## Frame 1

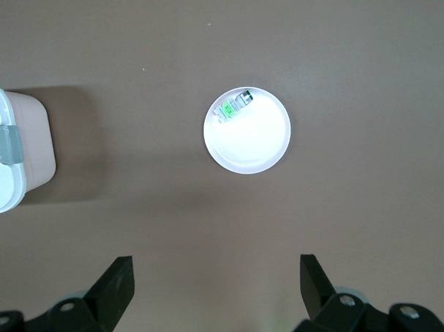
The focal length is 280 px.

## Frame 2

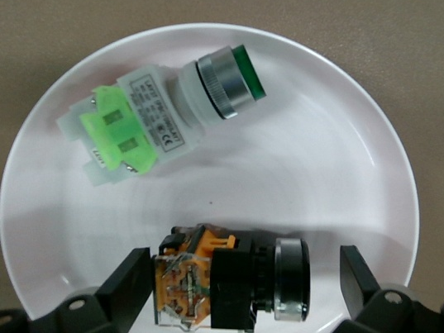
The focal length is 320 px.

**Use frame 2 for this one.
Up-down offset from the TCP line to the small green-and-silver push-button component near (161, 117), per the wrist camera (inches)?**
up by 2.8 inches

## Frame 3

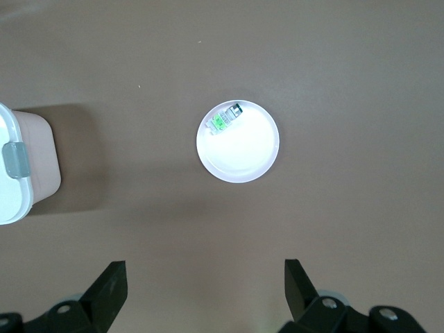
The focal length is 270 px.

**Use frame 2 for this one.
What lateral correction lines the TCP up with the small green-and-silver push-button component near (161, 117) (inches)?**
left by 1.2 inches

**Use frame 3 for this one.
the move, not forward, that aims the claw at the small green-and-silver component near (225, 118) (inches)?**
right by 0.7 inches, up by 4.6 inches

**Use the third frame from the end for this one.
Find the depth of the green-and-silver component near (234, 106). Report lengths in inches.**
approximately 22.9 inches

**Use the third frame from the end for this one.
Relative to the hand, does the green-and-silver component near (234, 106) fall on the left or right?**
right

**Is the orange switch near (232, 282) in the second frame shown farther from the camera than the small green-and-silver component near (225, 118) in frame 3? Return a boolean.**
false

